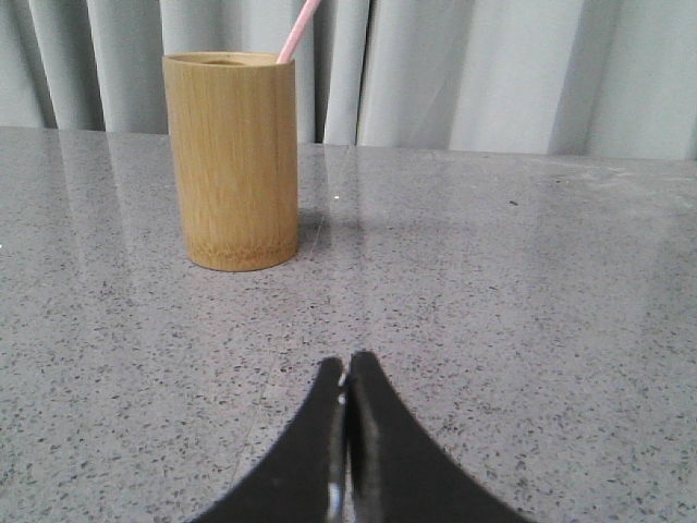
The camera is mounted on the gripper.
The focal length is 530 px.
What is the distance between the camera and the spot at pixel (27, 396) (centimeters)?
23.8 cm
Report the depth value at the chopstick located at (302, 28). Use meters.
0.319 m
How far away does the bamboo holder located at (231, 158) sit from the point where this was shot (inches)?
12.5 in
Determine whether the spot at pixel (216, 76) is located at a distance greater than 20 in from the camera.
no
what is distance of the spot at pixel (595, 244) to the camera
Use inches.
16.2 in
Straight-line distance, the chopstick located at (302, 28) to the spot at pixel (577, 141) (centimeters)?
46.5 cm
